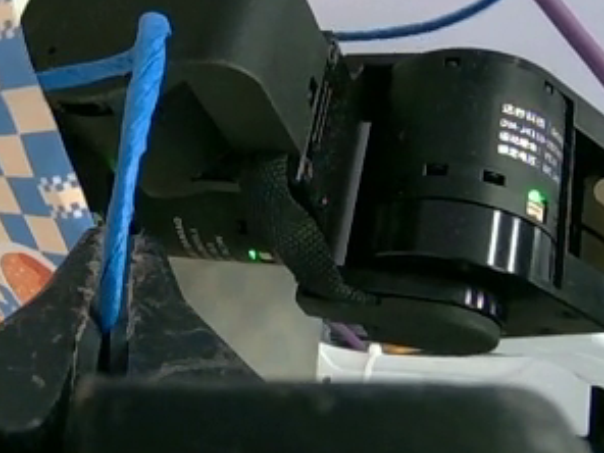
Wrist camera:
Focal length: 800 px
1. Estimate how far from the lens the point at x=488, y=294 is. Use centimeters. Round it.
22 cm
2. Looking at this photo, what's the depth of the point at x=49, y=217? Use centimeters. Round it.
20 cm
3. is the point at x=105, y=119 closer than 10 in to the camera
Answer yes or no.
Yes
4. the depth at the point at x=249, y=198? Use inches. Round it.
8 in
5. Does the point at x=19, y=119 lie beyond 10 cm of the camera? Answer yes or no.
Yes
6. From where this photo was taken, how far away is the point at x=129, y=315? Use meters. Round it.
0.10 m
